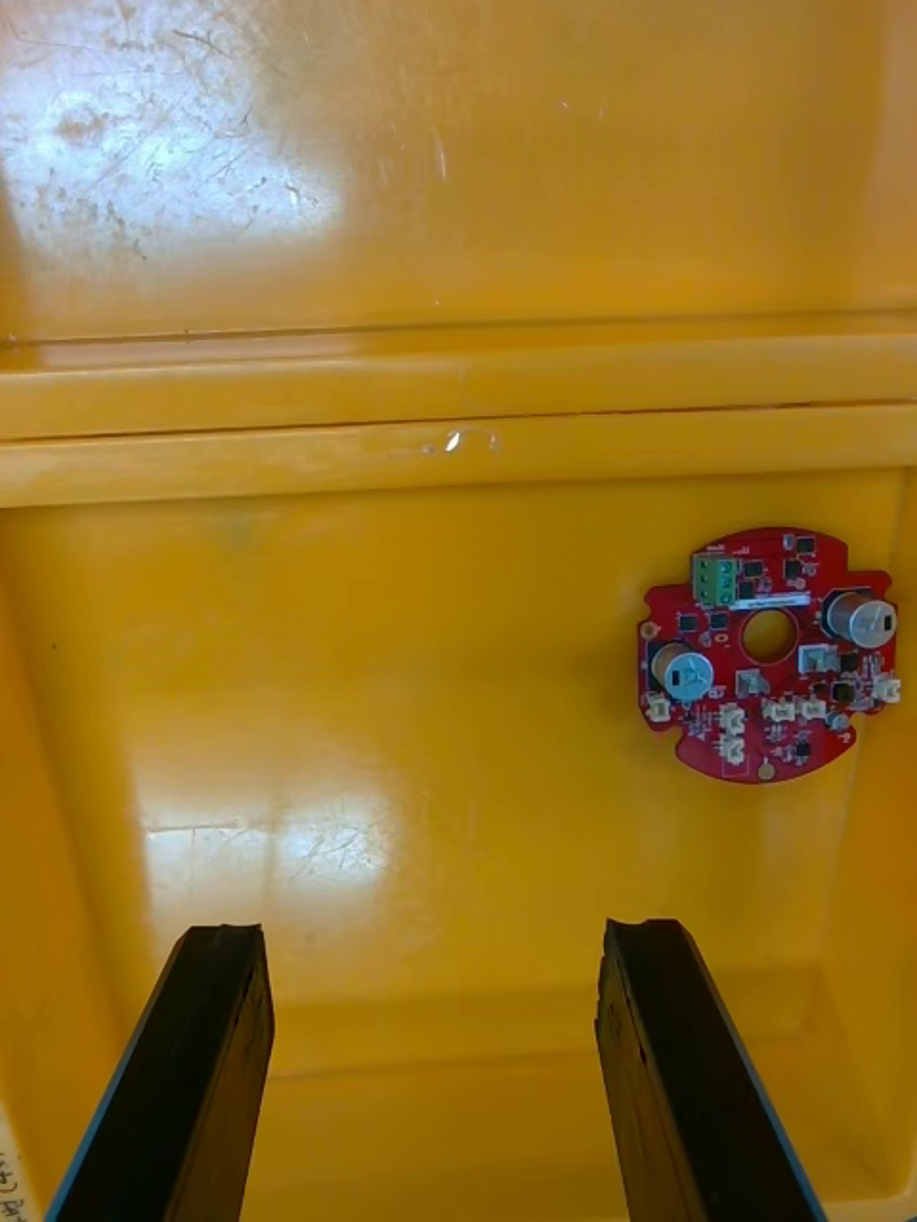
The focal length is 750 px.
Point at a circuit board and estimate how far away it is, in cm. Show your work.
Position in the image: (767, 653)
Endpoints: (761, 527), (774, 781)
Size in pixels = √((774 − 761)² + (781 − 527)²) = 254 px
Physical size ≈ 9.0 cm
Depth = focal length × physical size ÷ size in pixels = 750 × 9.0 ÷ 254 = 26.6 cm
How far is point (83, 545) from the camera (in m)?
0.241
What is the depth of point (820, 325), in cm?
20.7
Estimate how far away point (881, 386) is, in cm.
17.3
